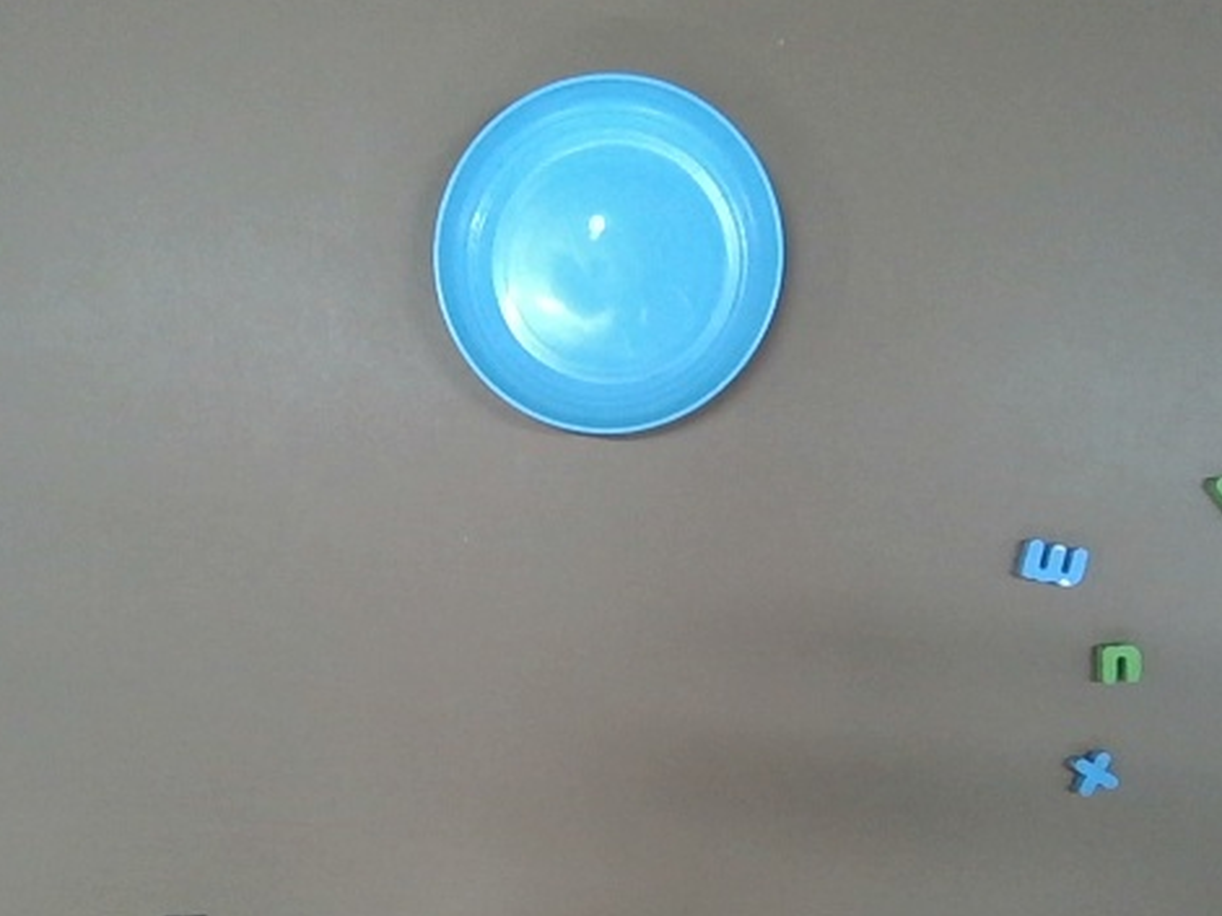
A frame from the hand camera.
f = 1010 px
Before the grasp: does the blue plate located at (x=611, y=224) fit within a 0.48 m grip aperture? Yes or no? yes
